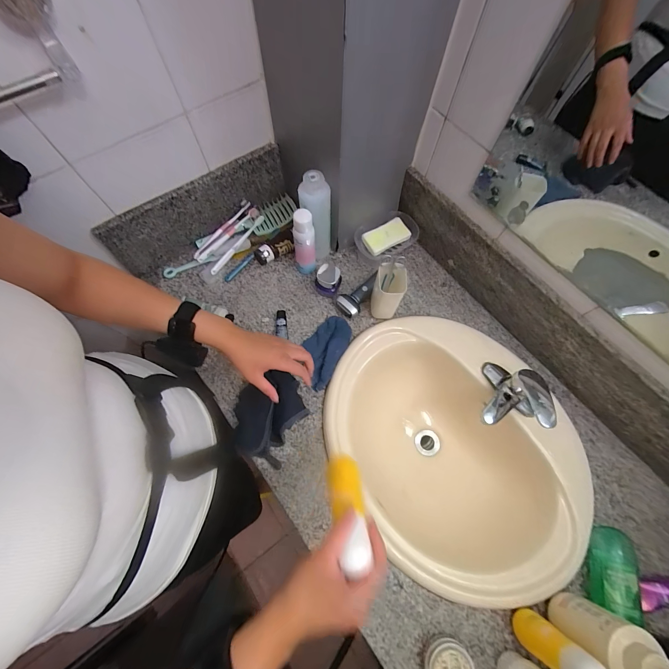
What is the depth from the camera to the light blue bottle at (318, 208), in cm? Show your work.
Edges: (318, 170), (317, 262)
True size parallel to the image plane ≈ 19.5 cm
Size in the image = √((318 - 317)² + (262 - 170)²) = 92 px
Focal length ≈ 310 px
Distance from the camera = focal length × true size / size in the image = 310 × 19.5 / 92 = 65.7 cm
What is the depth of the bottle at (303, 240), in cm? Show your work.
Edges: (301, 208), (307, 273)
True size parallel to the image plane ≈ 14.1 cm
Size in the image = √((307 - 301)² + (273 - 208)²) = 65 px
Distance from the camera = focal length × true size / size in the image = 310 × 14.1 / 65 = 67.2 cm
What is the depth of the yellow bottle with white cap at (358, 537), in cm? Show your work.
Edges: (339, 454), (359, 578)
True size parallel to the image plane ≈ 15.3 cm
Size in the image = √((359 - 339)² + (578 - 454)²) = 126 px
Distance from the camera = focal length × true size / size in the image = 310 × 15.3 / 126 = 37.6 cm
